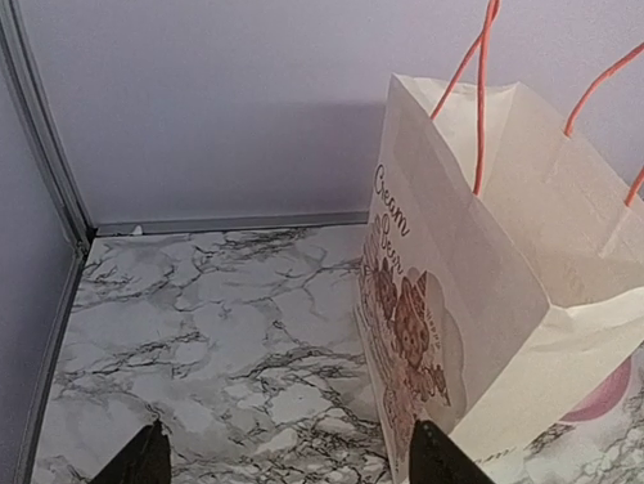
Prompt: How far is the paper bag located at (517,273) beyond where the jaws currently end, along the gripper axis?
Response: About 7.9 centimeters, forward only.

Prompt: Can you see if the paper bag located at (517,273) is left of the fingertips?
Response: No

